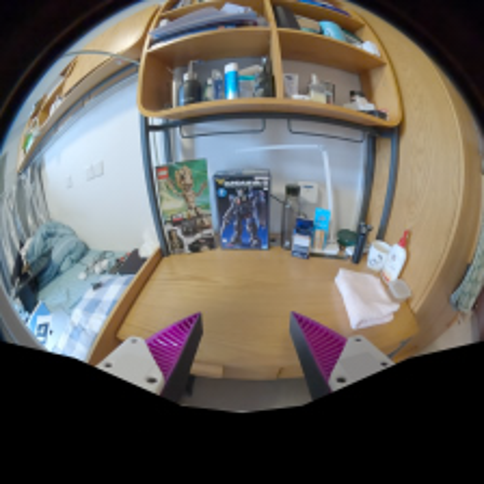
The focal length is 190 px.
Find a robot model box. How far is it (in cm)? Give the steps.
Position in the image: (243, 197)
Endpoints: (217, 209), (269, 209)
Size in the image = 269 − 217 = 52 px
Real size ≈ 18.7 cm
Distance from the camera = focal length × real size ÷ size in the image = 190 × 18.7 ÷ 52 = 68.3 cm
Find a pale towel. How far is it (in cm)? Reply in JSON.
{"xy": [366, 299], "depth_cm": 42.7}
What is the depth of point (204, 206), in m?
0.699
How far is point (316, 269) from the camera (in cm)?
63.8
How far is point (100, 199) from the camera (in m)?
0.903
